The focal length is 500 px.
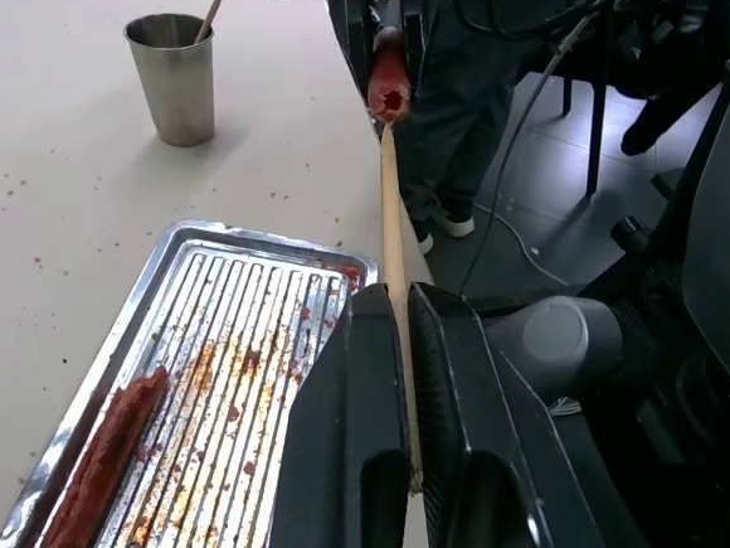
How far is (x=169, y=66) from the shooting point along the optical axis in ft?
1.163

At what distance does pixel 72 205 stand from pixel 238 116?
166mm

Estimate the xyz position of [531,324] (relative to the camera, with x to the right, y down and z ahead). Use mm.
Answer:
(155, 47, 467)

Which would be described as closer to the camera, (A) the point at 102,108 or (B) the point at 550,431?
(B) the point at 550,431

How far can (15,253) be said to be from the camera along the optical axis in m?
0.306

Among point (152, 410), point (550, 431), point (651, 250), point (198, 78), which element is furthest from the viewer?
point (651, 250)

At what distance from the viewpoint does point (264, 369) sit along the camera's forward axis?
0.268 m

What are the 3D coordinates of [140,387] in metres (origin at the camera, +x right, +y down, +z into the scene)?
(-0.110, 0.055, 0.241)

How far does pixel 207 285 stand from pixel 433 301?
243 mm

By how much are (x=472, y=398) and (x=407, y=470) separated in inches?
0.48

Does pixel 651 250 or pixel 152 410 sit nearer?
pixel 152 410

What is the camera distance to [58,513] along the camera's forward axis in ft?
0.667

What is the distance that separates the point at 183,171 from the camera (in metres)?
0.384

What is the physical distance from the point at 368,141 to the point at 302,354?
0.228m

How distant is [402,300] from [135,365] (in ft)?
0.687

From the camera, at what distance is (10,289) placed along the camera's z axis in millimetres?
287

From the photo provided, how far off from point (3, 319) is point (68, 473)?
0.108 metres

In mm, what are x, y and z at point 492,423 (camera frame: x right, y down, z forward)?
(16, 19, 62)

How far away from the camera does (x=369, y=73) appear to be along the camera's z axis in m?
0.180

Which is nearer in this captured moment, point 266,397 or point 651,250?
point 266,397

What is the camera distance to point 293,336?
284 mm

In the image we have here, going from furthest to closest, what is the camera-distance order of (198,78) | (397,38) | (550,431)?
(198,78) > (397,38) > (550,431)

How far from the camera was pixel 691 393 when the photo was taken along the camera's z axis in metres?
0.382
